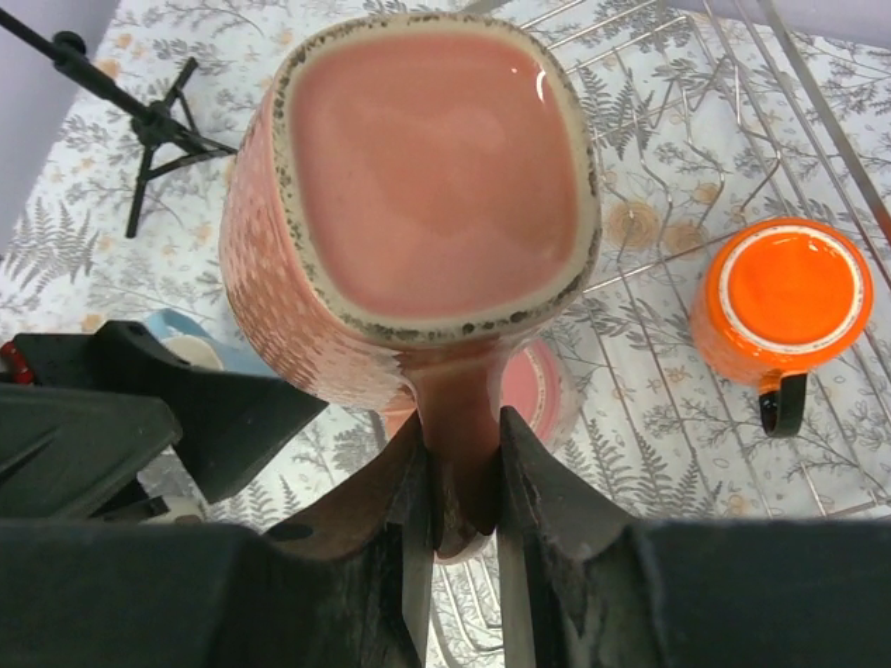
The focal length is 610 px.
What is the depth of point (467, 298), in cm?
8.8
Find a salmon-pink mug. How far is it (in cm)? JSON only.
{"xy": [412, 231], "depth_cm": 8.7}
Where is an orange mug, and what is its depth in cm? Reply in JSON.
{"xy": [784, 298], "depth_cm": 32.0}
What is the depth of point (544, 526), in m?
0.075
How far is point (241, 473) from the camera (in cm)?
26.3
